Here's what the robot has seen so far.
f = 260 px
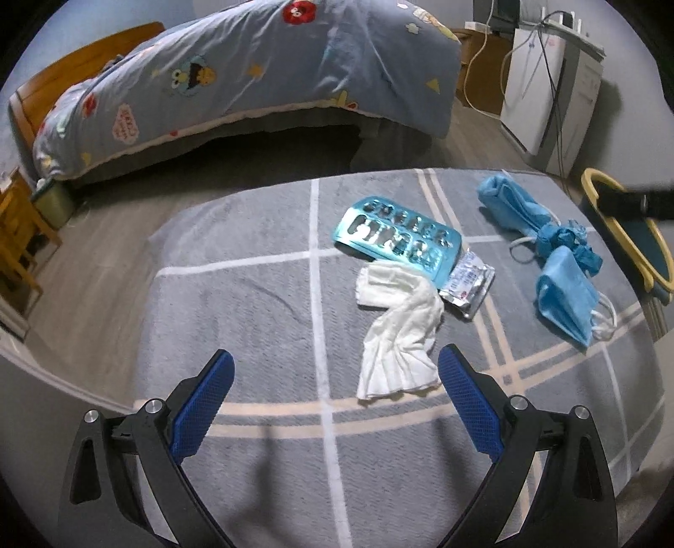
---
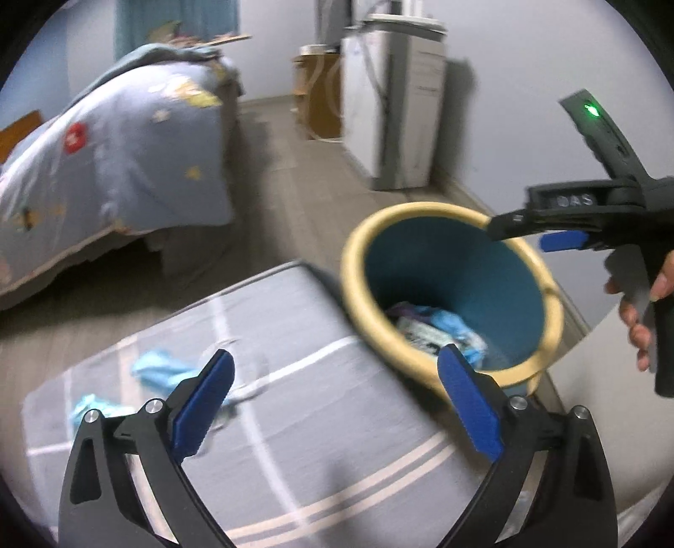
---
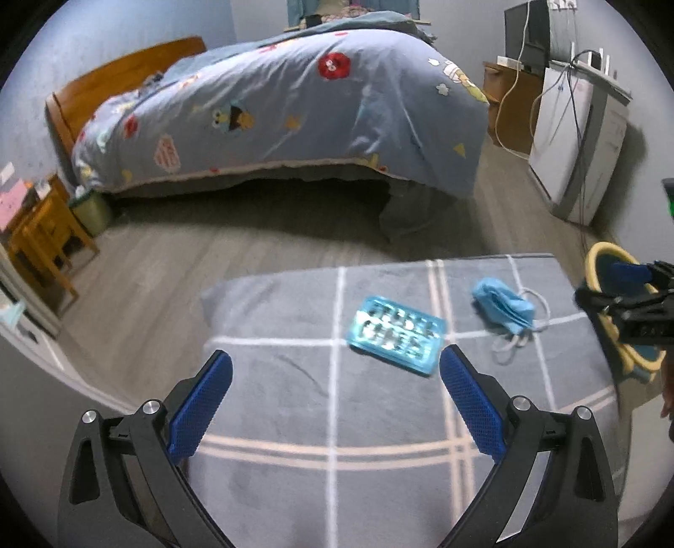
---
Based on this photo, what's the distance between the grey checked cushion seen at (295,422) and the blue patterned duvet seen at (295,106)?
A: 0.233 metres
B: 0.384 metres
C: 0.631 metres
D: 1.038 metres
C
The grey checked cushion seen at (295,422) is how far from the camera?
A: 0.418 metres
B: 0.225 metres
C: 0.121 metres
B
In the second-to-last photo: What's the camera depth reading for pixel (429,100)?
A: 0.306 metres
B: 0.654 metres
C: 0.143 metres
B
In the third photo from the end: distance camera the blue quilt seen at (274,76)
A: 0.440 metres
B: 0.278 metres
A
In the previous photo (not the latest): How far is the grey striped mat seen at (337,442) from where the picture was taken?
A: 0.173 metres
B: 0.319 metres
A
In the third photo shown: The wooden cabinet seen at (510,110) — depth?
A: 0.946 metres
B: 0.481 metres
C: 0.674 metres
A
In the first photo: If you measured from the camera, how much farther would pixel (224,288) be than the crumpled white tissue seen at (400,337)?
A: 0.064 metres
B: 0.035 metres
B
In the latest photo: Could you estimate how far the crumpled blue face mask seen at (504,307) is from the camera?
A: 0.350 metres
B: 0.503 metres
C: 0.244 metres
C
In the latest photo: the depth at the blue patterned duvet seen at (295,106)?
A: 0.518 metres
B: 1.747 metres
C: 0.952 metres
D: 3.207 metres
A
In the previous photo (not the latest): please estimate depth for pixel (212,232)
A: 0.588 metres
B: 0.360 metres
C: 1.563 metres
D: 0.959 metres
A
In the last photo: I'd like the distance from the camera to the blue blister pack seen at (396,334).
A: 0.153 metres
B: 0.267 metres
B
